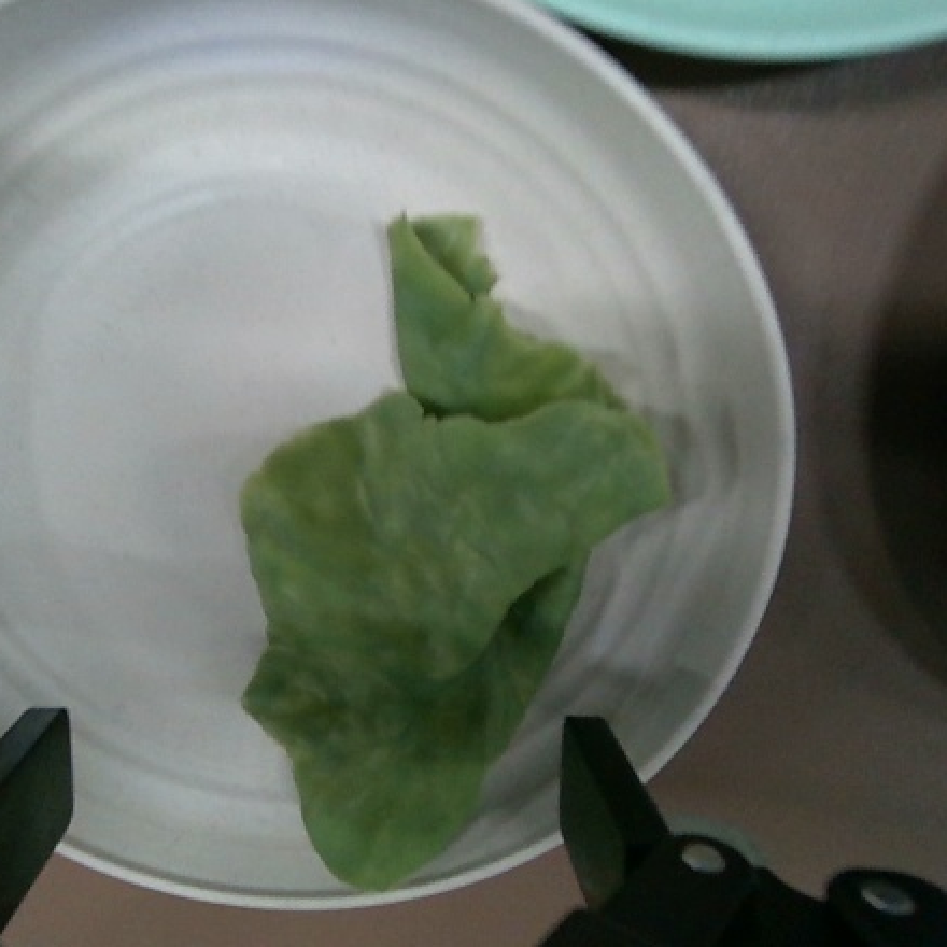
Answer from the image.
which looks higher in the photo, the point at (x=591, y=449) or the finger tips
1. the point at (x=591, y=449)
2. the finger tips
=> 1.
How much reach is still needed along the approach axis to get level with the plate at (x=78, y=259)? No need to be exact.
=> 13 mm
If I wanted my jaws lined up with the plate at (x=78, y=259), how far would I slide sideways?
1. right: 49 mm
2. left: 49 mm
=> 2.
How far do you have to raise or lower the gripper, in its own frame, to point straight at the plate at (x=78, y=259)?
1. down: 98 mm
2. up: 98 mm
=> 2.
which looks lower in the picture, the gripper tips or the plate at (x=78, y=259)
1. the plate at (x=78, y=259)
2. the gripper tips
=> 2.
